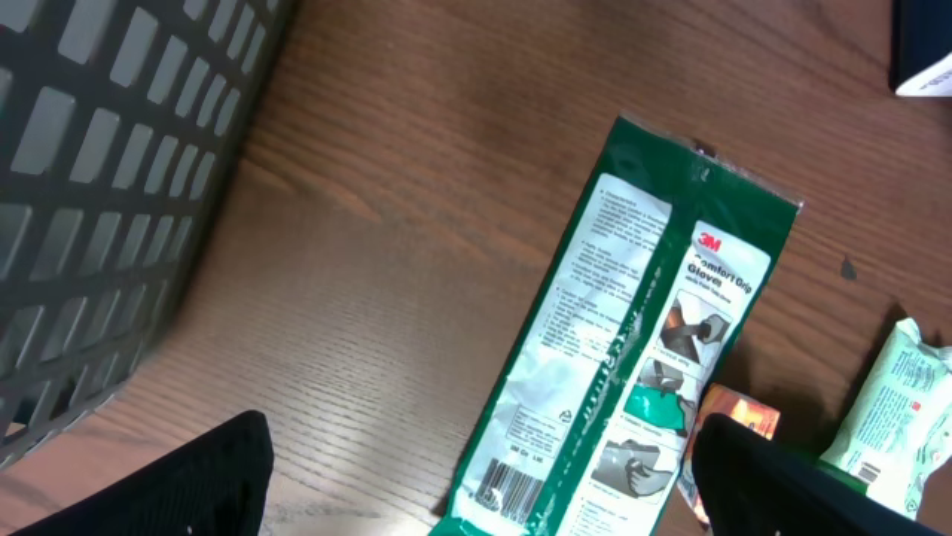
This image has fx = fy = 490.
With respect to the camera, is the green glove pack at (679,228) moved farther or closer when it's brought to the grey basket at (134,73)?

closer

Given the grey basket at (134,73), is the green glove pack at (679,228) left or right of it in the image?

right

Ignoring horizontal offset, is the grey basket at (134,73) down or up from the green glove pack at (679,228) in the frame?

up

